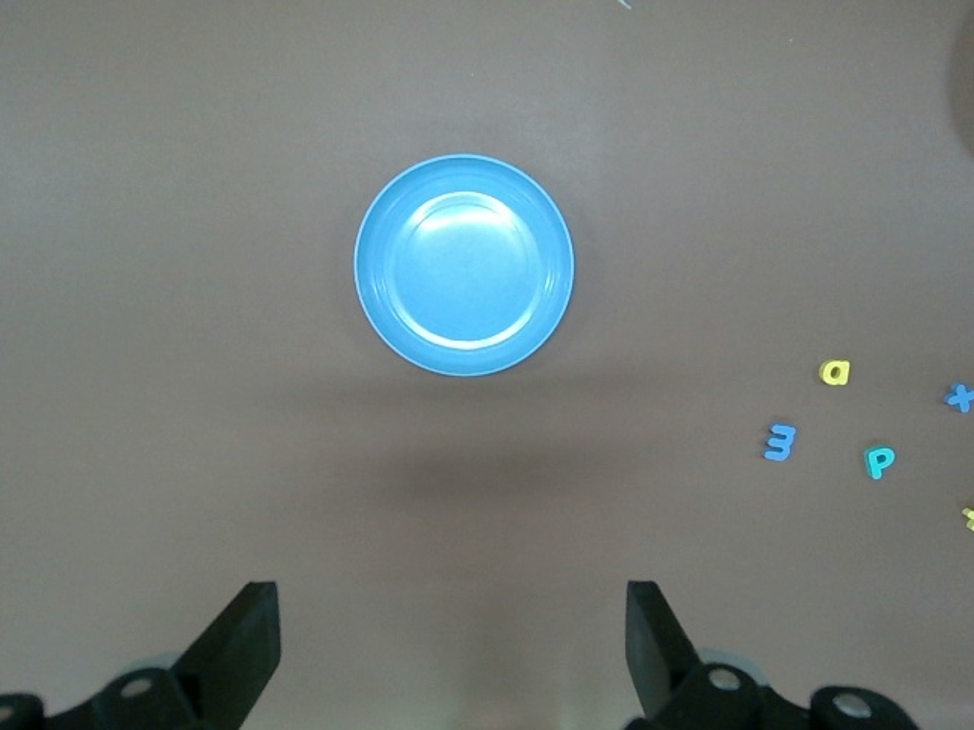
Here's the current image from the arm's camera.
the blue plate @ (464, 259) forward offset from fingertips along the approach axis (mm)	395
